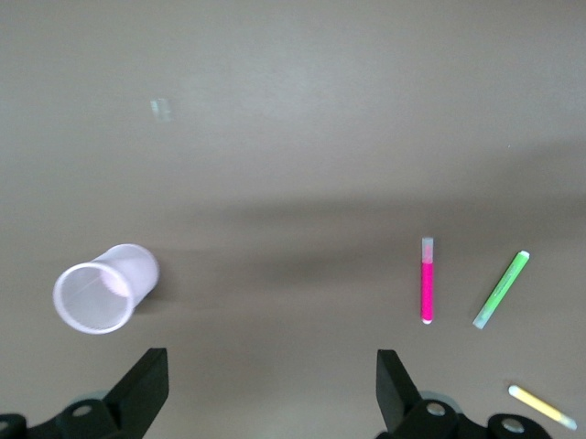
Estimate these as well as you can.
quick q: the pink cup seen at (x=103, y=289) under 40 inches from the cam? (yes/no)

yes

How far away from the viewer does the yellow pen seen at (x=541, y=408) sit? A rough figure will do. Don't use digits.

twenty-two inches

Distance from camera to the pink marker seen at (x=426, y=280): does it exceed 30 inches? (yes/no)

no

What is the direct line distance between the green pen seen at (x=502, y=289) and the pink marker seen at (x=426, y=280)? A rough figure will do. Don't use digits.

four inches

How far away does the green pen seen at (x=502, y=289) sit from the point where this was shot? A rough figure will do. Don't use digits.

twenty inches

